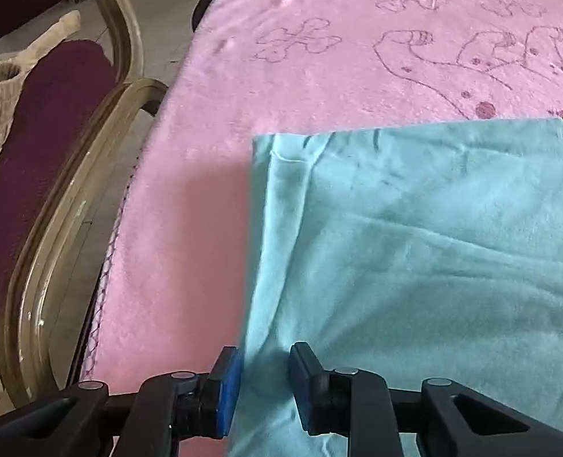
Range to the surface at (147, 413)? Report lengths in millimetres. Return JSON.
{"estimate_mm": 77}
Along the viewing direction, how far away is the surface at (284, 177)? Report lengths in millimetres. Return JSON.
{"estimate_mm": 199}
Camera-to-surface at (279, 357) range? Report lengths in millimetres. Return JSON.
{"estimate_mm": 153}
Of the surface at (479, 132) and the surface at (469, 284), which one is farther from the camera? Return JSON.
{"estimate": "surface at (479, 132)"}
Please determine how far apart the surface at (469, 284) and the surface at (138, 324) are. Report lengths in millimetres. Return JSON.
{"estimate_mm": 146}
